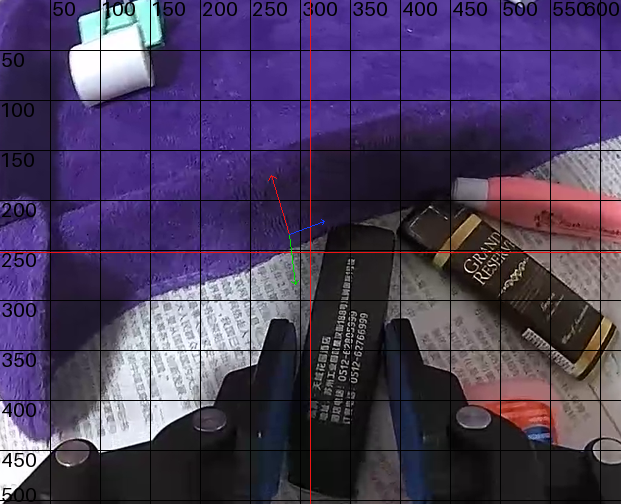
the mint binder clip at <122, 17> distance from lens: 0.186 m
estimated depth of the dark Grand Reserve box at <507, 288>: 0.126 m
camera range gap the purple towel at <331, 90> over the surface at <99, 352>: 0.049 m
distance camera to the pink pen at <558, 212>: 0.137 m
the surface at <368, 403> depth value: 0.110 m
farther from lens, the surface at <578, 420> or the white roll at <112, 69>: the white roll at <112, 69>
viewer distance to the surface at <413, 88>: 0.177 m
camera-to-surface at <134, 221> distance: 0.111 m
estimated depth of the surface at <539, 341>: 0.120 m
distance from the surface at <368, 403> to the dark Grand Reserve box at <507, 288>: 0.054 m
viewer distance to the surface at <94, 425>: 0.117 m
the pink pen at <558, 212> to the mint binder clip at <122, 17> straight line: 0.210 m
